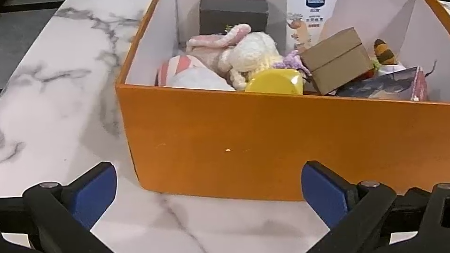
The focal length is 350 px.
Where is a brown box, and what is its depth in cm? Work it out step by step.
Pixel: (340, 58)
Opposite edges: (325, 38), (348, 82)
Size in pixels = √((348 - 325)² + (82 - 38)²) = 50 px
Real size ≈ 4.5 cm
Distance = focal length · real size / size in pixels = 350 · 4.5 / 50 = 31.5 cm
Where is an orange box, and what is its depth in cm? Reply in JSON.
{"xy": [238, 145], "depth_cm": 22.4}
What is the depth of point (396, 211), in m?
0.084
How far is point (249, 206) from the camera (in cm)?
26.9
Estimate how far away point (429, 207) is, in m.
0.075
